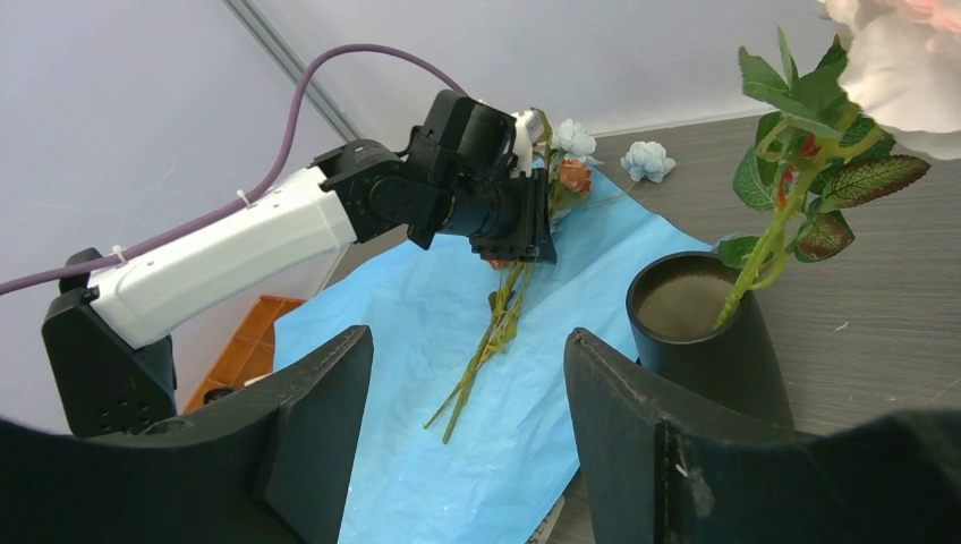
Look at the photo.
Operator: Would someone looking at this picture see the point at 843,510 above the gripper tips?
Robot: no
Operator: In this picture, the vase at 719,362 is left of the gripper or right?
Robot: right
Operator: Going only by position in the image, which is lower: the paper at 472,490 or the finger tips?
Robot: the paper at 472,490
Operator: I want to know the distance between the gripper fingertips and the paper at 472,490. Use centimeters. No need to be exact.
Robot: approx. 42 cm
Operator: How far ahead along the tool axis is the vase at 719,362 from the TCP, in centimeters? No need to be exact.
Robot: approx. 6 cm
